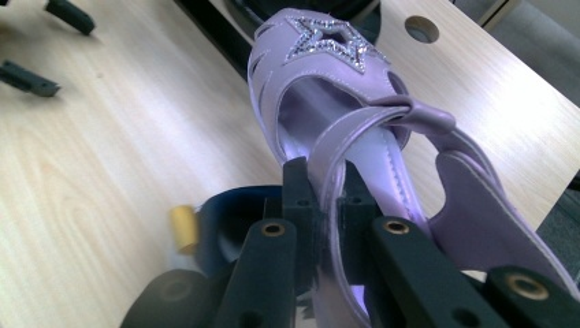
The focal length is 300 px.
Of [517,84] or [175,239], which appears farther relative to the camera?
[517,84]

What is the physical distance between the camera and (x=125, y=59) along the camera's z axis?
30.6 cm

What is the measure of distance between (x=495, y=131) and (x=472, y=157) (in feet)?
1.002

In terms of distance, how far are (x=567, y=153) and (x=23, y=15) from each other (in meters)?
0.618

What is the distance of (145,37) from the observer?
0.320 metres

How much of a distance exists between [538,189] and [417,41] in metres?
0.220

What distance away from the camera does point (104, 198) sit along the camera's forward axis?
0.250 meters

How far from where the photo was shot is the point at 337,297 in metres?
0.081

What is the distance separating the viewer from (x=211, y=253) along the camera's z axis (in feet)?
0.704

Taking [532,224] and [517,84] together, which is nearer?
[532,224]

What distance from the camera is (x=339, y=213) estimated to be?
83 millimetres

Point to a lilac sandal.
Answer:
[328,89]

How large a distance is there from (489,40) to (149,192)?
46.0 centimetres

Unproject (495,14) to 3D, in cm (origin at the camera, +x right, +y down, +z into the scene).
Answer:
(81.5, -59.0, 116.5)

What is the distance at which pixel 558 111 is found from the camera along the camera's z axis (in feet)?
1.212

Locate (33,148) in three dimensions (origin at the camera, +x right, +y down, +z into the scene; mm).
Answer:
(-223, -13, 257)

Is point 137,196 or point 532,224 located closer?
point 137,196

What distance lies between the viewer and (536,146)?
34.3 centimetres
